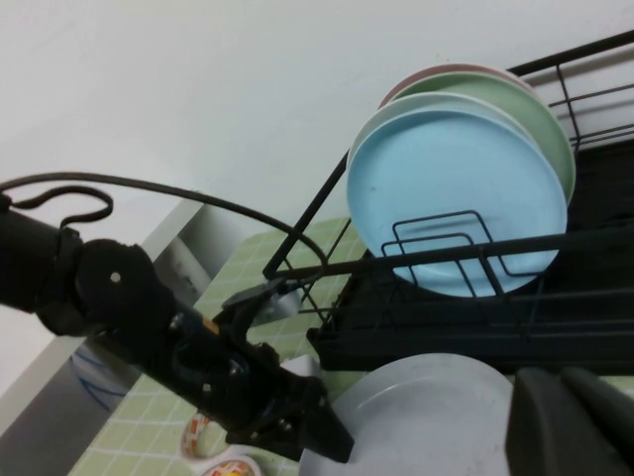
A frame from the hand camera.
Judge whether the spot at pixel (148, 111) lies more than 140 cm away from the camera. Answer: No.
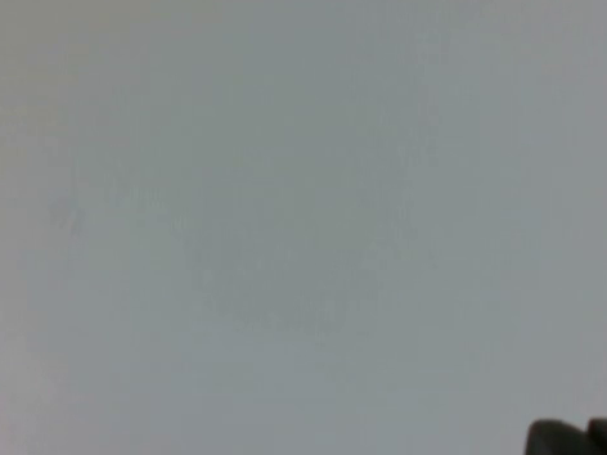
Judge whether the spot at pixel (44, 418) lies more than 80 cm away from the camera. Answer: Yes.
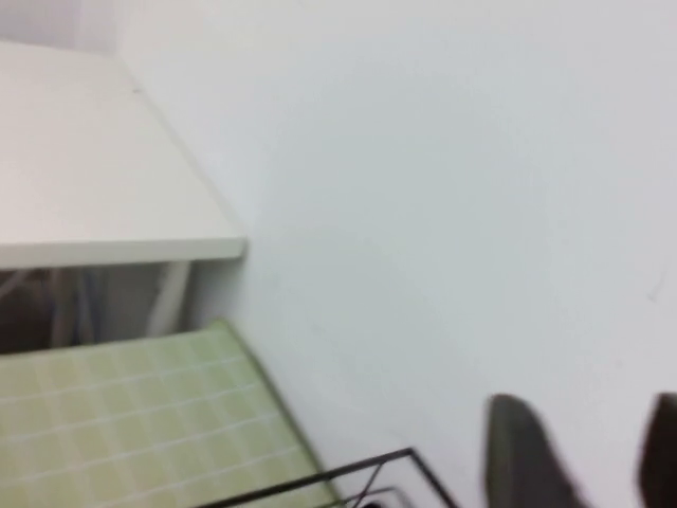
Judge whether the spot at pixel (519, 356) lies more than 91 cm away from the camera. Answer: No.
